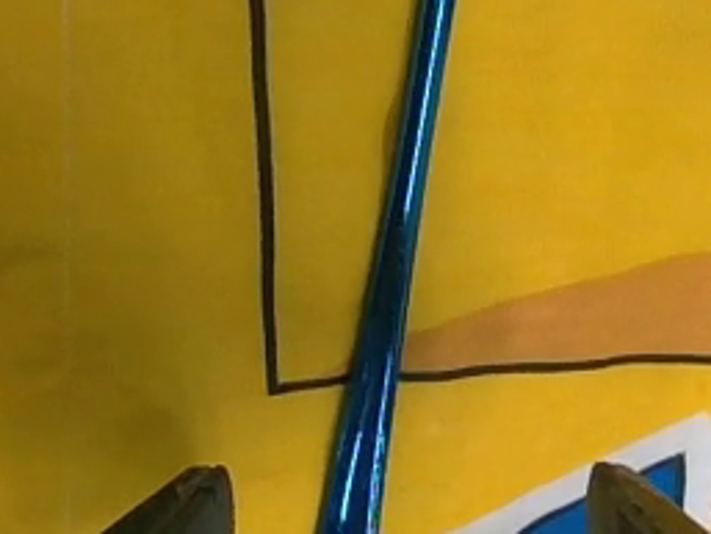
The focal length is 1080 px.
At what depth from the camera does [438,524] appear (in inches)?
7.19

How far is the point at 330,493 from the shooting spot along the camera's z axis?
0.17 meters

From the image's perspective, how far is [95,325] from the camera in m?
0.14

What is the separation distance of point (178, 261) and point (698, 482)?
0.12 m

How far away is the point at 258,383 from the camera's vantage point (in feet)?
0.50

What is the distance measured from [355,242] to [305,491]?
42 millimetres

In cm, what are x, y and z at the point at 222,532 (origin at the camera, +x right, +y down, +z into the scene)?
(-1.7, 3.5, 14.0)

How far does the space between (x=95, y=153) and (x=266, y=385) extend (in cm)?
4.3

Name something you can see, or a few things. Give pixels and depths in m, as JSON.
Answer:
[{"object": "long utensil", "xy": [413, 159], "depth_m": 0.146}]

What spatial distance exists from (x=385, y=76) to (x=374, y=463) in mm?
60

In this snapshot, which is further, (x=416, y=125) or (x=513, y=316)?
(x=513, y=316)

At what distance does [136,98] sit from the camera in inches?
5.05

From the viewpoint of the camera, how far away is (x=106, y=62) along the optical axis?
4.92 inches

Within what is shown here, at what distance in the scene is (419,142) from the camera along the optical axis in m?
0.14

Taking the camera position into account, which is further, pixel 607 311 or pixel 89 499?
pixel 607 311

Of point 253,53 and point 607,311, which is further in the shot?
point 607,311

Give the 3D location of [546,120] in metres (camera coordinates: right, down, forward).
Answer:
(0.027, -0.021, 0.155)

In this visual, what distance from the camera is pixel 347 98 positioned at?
140mm
